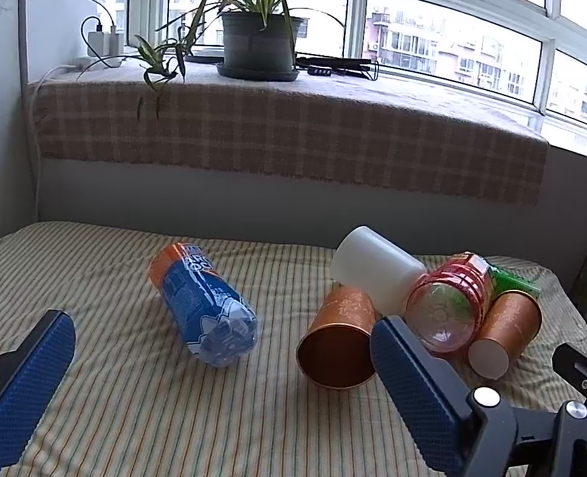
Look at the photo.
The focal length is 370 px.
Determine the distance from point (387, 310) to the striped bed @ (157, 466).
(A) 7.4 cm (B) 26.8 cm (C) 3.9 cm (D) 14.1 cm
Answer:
(B)
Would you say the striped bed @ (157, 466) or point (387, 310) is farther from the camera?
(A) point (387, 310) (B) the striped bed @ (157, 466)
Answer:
(A)
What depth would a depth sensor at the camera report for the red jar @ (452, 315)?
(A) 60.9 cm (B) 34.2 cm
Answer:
(B)
